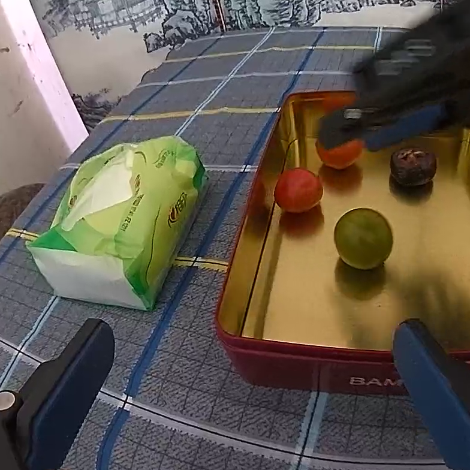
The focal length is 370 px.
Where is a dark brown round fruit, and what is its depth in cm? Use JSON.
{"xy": [411, 168], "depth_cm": 26.0}
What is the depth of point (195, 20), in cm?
74.4
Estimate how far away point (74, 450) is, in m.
0.166
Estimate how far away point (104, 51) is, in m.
0.818
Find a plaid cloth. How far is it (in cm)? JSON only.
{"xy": [218, 455], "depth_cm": 15.9}
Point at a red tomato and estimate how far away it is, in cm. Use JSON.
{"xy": [298, 192], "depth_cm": 25.5}
